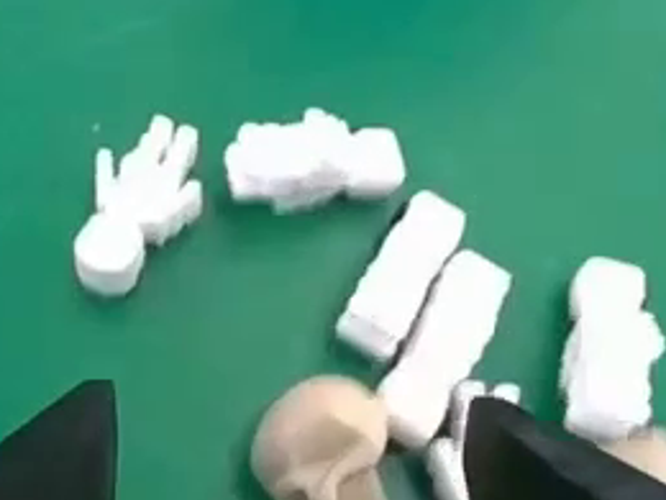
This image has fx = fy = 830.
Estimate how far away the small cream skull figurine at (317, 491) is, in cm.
13.2
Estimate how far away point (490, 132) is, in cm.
17.5
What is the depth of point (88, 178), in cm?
16.0
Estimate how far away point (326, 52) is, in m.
0.181
